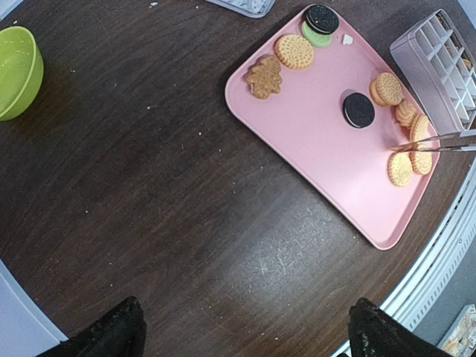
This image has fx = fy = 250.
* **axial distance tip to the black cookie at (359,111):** 23.5 cm
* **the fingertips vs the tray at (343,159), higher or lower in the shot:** lower
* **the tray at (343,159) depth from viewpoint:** 29.1 cm
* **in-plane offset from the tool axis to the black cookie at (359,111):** 14.2 cm to the right, 5.5 cm up
